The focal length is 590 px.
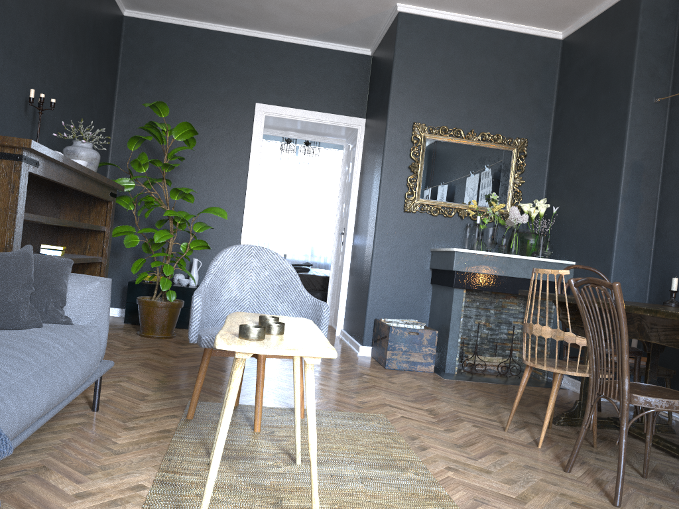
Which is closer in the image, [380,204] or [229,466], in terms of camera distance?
[229,466]

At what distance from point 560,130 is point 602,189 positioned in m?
0.94

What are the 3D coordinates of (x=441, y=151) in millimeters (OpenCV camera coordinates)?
(883, -970, 5067)

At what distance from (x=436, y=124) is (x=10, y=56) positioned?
10.5 ft

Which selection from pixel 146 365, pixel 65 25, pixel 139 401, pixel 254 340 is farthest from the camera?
pixel 65 25

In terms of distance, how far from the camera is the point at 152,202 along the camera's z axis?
4.86 metres

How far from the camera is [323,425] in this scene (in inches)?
108

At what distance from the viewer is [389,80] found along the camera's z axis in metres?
5.09

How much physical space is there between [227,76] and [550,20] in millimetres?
3070

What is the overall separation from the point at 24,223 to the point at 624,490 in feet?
11.9

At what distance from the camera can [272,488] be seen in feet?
6.37

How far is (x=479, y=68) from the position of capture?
16.8 feet

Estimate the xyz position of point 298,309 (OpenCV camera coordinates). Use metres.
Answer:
(-0.20, 0.22, 2.90)

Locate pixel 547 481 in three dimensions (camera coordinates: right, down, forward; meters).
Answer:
(0.82, 0.86, 2.32)

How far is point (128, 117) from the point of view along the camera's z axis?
5.79 metres

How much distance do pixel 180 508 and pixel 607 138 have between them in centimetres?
397

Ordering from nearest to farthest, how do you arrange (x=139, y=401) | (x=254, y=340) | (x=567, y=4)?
(x=254, y=340) → (x=139, y=401) → (x=567, y=4)

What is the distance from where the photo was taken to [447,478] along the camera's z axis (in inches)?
87.8

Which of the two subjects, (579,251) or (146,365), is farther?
(579,251)

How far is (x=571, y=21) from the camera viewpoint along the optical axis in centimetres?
496

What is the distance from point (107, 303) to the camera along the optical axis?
254 cm

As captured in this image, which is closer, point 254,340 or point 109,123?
point 254,340

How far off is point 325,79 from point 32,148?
153 inches
